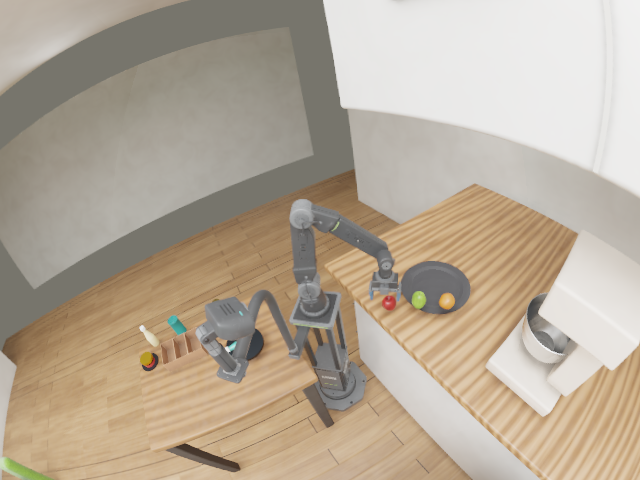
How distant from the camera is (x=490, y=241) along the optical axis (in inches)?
49.03

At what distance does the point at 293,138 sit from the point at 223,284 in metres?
3.66

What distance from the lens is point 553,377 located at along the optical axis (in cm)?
53.4

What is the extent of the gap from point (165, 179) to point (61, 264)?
3.02 m

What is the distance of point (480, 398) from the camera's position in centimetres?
65.6

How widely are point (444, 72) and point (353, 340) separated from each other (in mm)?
1878

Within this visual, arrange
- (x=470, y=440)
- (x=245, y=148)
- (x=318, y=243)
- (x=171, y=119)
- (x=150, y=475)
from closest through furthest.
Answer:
(x=470, y=440) → (x=150, y=475) → (x=318, y=243) → (x=171, y=119) → (x=245, y=148)

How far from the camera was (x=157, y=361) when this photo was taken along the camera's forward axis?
41.47 inches

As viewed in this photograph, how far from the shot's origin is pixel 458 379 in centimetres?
73.5

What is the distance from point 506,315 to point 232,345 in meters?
1.17

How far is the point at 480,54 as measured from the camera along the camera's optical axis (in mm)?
339

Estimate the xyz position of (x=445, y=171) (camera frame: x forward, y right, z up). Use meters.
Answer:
(2.119, 1.108, 0.605)

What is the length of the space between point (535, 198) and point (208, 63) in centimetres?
502.5

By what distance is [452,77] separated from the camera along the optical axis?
0.42 meters

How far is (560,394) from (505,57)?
3.180ft

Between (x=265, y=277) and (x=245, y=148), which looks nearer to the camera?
(x=265, y=277)

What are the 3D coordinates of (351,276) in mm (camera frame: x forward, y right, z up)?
(1239, 148, -172)

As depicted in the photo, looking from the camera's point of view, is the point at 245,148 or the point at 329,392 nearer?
the point at 329,392

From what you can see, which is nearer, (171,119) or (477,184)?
(477,184)

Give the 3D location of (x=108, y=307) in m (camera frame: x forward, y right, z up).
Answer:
(2.629, -2.761, -0.881)

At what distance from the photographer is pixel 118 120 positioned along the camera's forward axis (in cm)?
332.8

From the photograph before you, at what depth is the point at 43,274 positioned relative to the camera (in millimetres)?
3403

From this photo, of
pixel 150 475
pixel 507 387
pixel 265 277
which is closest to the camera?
pixel 507 387
